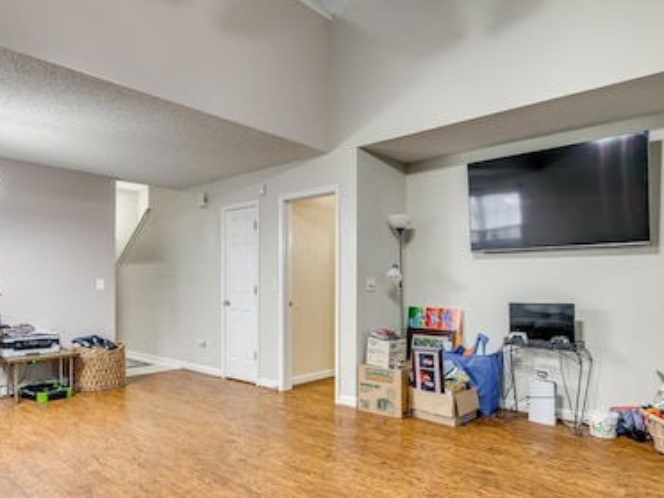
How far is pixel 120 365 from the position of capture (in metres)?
5.33

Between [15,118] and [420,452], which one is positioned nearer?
[420,452]

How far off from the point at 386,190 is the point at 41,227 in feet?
12.7

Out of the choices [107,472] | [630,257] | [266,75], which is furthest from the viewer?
[266,75]

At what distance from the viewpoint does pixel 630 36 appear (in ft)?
9.84

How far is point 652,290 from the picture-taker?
346cm

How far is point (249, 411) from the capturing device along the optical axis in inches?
169

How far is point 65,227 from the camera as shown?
5.62 meters

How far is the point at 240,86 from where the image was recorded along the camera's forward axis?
410 centimetres

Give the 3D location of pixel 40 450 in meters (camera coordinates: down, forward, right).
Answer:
(1.45, 3.36, -2.06)

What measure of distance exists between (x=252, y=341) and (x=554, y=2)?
4354 mm

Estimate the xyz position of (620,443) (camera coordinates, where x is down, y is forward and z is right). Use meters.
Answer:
(1.45, 3.24, 2.16)

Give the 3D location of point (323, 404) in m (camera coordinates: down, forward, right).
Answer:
(1.55, 4.54, -0.06)

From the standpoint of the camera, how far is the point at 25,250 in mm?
5300

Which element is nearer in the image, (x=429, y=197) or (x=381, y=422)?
(x=381, y=422)

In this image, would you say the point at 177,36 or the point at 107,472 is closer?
the point at 107,472

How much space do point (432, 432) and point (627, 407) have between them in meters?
1.53

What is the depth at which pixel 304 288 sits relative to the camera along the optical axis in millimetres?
5594

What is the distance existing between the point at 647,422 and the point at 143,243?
6.79m

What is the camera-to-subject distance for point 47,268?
545 centimetres

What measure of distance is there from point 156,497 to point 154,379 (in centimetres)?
341

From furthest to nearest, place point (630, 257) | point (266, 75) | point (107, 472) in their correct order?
point (266, 75)
point (630, 257)
point (107, 472)

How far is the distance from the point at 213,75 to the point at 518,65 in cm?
238
